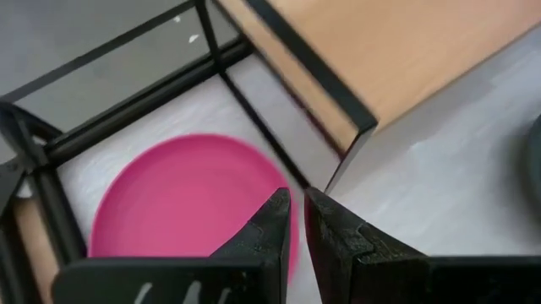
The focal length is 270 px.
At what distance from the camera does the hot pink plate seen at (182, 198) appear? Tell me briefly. About 29.0 centimetres from the camera.
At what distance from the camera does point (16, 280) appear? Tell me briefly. About 25.4 centimetres from the camera.
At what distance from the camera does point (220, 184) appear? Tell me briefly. About 29.3 centimetres from the camera.
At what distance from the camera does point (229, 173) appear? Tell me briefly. About 29.5 centimetres from the camera.
